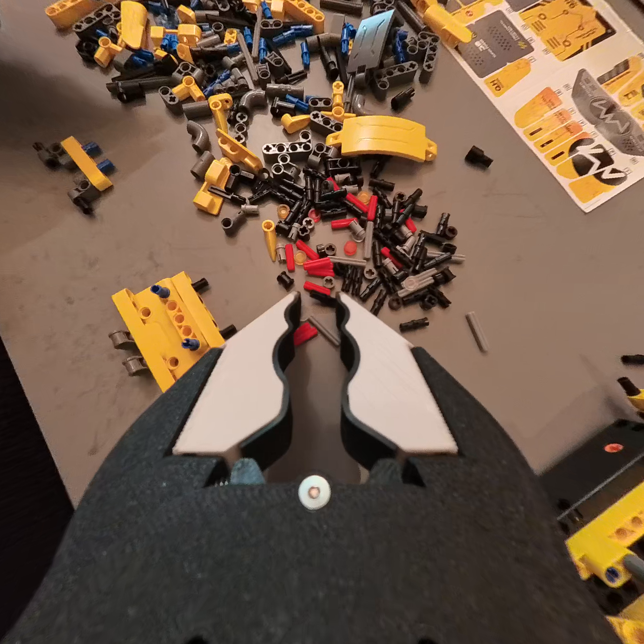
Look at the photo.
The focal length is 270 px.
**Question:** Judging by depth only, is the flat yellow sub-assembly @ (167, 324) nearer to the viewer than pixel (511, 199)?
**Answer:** Yes

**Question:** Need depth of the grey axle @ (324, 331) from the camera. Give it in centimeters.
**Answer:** 15.2cm

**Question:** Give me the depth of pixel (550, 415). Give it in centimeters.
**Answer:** 15.2cm

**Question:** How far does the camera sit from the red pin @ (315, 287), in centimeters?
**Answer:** 15.6cm

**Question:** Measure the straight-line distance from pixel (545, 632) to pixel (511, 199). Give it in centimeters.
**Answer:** 20.6cm

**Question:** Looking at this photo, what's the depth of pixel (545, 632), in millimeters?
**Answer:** 37mm

